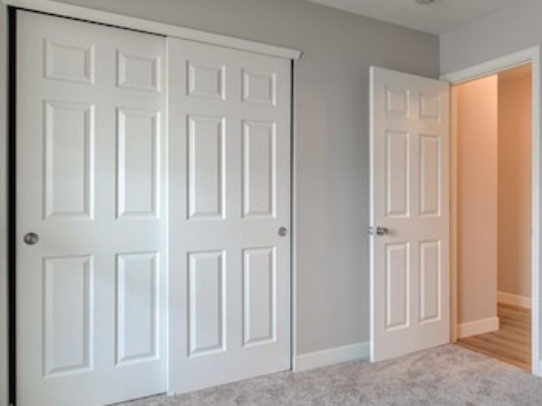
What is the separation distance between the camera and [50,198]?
2.47 m

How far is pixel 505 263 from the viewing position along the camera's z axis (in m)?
4.66

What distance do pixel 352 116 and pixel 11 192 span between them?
205 cm

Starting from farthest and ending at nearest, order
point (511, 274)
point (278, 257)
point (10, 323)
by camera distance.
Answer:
1. point (511, 274)
2. point (278, 257)
3. point (10, 323)

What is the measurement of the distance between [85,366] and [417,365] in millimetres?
1988

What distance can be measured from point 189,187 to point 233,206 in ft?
0.95

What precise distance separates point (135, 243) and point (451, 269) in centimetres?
229

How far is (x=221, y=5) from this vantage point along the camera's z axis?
9.16 feet

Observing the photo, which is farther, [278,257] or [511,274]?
[511,274]

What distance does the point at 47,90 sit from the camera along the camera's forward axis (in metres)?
2.46

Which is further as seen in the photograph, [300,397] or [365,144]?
[365,144]

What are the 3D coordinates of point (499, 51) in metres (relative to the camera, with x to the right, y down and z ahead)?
(1.60, -1.06, 2.91)

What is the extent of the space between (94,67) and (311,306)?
1.91m

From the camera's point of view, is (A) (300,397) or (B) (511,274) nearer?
(A) (300,397)

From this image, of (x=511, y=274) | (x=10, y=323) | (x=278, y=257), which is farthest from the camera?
(x=511, y=274)

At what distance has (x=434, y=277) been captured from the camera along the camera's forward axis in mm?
3238

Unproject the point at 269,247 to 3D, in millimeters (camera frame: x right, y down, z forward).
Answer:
(7, 288, 2917)

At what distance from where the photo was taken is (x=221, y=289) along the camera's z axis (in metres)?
2.80

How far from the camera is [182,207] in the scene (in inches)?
106

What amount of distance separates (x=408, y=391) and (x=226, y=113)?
6.46ft

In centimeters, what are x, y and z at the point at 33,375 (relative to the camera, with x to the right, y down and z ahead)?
(-114, 85, 245)

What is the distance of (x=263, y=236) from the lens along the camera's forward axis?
290 cm

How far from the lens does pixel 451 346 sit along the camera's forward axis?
325 centimetres
